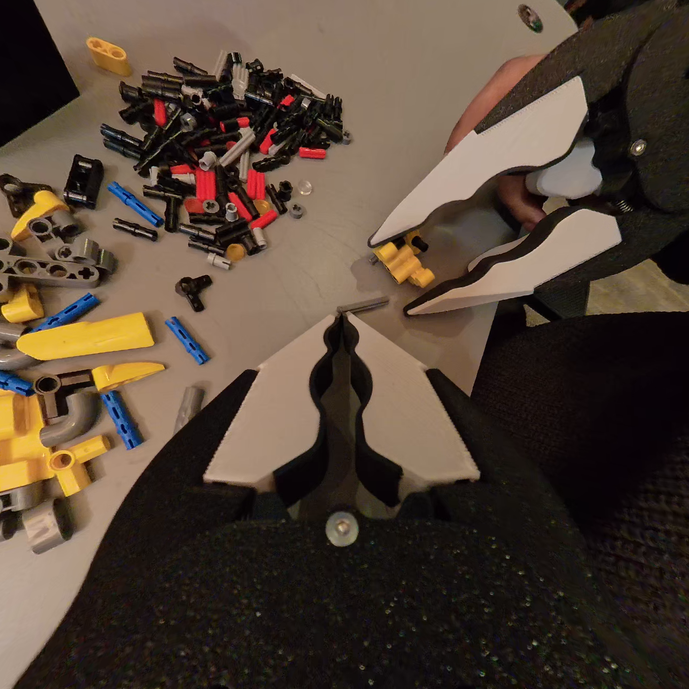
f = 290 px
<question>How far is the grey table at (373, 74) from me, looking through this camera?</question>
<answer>20.6 cm</answer>
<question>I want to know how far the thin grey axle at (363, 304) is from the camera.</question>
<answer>16.1 cm</answer>
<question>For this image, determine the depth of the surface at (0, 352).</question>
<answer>10.1 cm</answer>
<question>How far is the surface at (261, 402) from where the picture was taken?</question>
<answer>8.3 cm</answer>
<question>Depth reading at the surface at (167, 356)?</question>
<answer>12.5 cm</answer>
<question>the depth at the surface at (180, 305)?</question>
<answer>13.1 cm</answer>
